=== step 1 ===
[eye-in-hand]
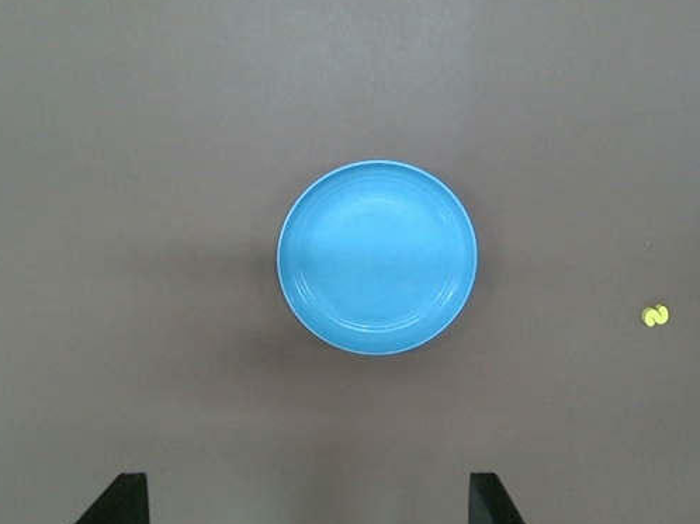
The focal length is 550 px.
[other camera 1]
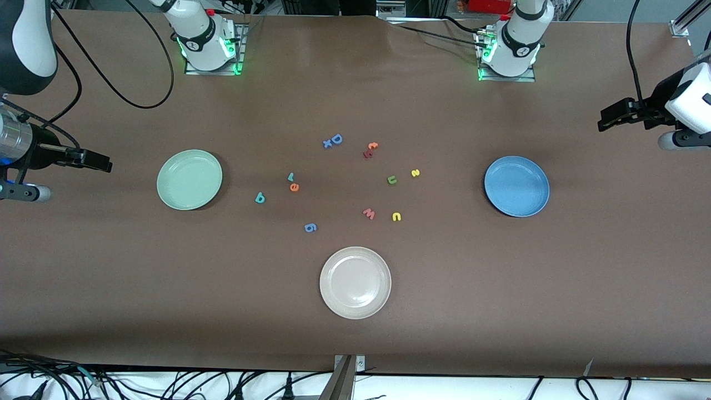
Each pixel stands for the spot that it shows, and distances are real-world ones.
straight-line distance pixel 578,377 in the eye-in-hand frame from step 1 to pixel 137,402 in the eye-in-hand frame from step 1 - 19.2 inches.
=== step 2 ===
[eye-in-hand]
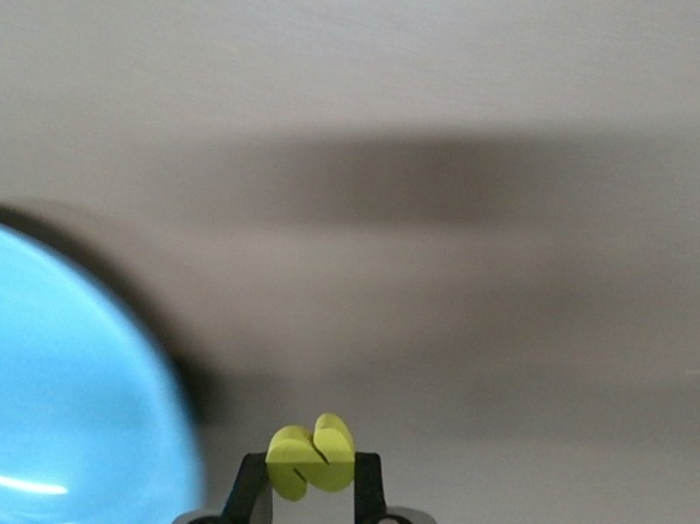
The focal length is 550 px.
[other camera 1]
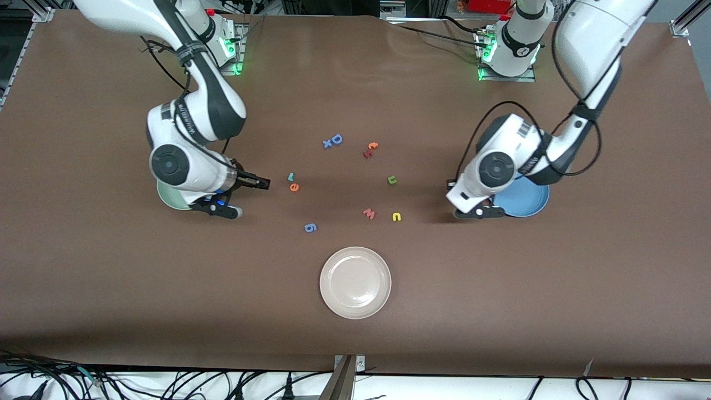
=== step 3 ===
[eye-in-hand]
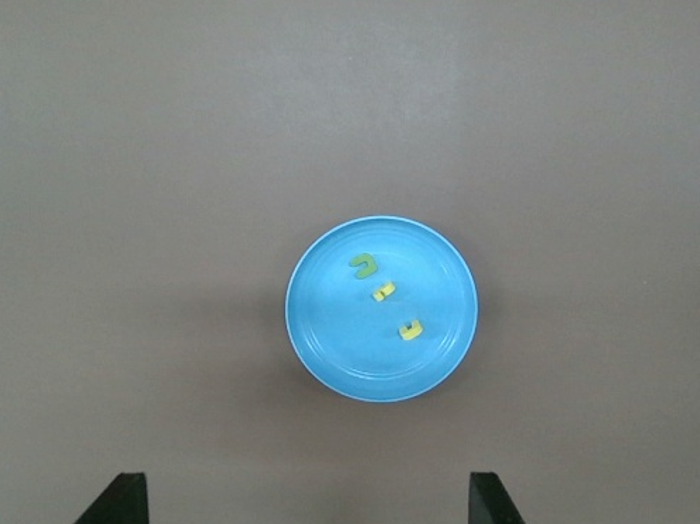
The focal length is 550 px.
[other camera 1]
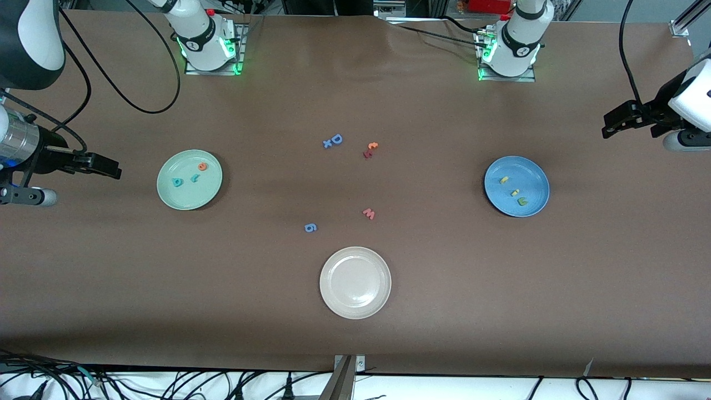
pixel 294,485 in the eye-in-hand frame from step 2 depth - 5.6 inches.
